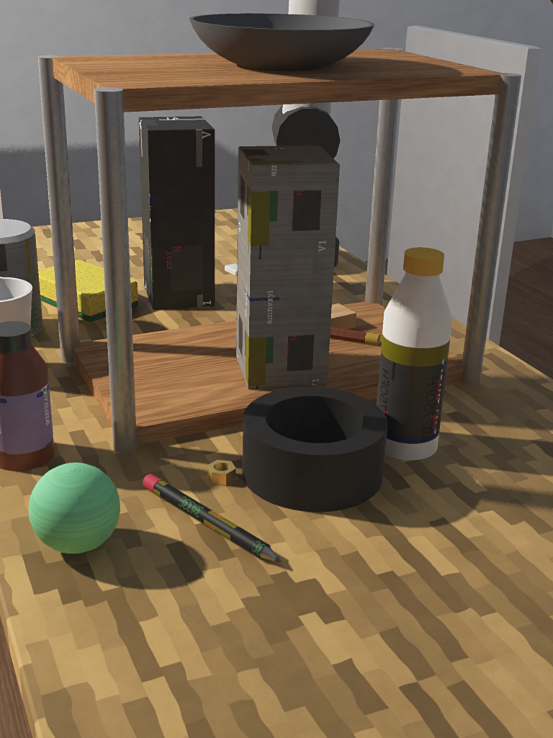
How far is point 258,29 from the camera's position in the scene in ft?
2.29

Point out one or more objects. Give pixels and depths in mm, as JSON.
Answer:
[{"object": "marker", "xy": [210, 518], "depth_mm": 651}, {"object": "bowl", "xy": [281, 42], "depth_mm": 703}]

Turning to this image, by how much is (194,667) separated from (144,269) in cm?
62.4

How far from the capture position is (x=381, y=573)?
61.6 cm

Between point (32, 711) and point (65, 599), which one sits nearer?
point (32, 711)

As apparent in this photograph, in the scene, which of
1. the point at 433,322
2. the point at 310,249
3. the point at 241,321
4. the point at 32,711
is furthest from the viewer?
the point at 241,321

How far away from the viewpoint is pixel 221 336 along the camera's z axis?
0.93m

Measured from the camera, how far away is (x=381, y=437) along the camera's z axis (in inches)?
26.96

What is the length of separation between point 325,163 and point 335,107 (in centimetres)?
306.8

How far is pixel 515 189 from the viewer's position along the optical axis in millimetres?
2487

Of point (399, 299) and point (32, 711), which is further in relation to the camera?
point (399, 299)

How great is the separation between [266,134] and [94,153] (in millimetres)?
682

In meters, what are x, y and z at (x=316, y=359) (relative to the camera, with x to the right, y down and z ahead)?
(0.035, -0.008, 0.822)

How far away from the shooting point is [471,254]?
2.67 m

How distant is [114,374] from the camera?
719mm

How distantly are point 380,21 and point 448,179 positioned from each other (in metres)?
1.21

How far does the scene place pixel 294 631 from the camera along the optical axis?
0.56 m

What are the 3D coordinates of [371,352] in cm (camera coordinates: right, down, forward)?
(9.2, -1.6, 90.5)
